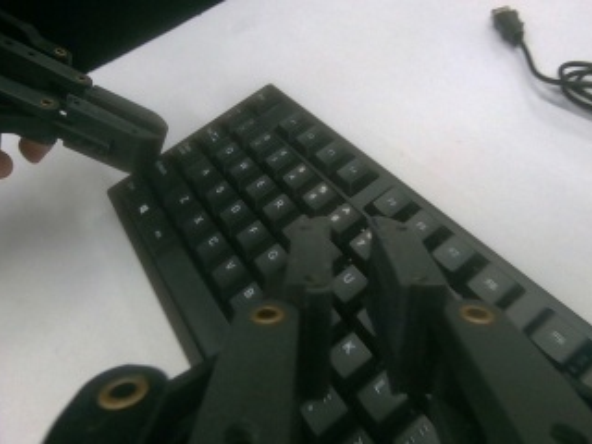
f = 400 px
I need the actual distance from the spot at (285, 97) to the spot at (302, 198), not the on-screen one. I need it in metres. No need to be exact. 0.09 m
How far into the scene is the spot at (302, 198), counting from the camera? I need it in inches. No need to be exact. 8 in
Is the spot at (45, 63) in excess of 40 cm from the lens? No
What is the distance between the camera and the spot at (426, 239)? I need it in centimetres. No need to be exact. 17 cm
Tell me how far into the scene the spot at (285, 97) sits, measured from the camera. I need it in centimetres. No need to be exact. 26 cm
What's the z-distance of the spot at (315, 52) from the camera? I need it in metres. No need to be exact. 0.32 m
